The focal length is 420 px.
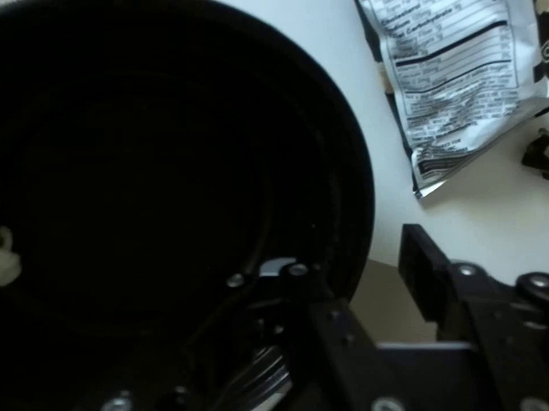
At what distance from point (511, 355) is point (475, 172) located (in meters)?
0.23

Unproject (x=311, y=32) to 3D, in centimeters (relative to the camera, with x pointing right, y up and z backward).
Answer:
(1.8, 8.4, -20.2)

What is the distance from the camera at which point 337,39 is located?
0.21 metres

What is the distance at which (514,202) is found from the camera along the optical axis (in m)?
0.32

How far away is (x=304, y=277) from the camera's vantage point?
0.411 ft

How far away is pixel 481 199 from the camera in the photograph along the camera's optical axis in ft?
0.99

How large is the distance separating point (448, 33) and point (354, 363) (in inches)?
6.41

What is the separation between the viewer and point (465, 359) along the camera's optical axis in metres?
0.09

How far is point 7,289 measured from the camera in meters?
0.18

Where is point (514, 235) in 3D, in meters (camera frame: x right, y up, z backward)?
(0.194, -0.024, -0.336)

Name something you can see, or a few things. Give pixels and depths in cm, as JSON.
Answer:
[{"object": "bowl", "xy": [141, 171], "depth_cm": 18.8}]

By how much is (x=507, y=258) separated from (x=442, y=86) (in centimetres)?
20.6

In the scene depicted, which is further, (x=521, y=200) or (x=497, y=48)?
(x=521, y=200)

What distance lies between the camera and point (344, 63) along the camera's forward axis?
21.5cm

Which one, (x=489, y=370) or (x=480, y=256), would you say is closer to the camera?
(x=489, y=370)

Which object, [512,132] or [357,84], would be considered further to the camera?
[512,132]

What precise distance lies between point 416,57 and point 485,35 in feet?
0.10

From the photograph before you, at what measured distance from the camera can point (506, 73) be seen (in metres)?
0.19
